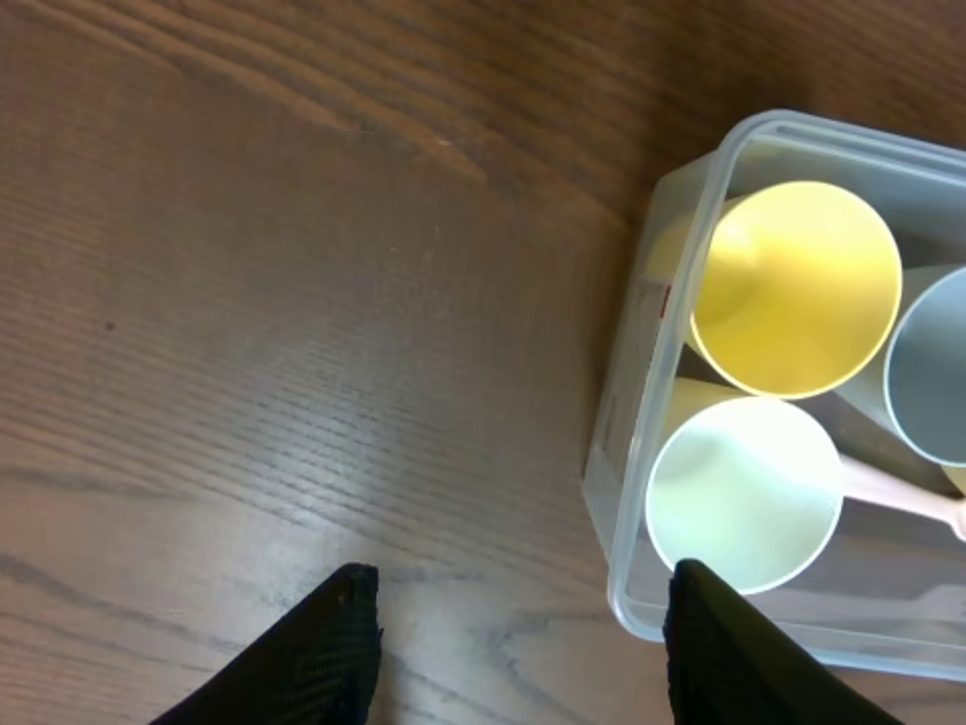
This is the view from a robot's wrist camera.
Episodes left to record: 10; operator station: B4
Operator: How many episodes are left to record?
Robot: There are 10 episodes left to record.
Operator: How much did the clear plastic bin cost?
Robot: The photo doesn't show a price, so I can't tell what the bin cost.
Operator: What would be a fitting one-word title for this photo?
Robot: Cups
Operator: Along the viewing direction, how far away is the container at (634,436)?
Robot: about 22.1 cm
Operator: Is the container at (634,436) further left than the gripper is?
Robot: nope
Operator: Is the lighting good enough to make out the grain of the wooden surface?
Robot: Yes, the light is bright enough to show the wood grain, with a soft glare on part of the surface.
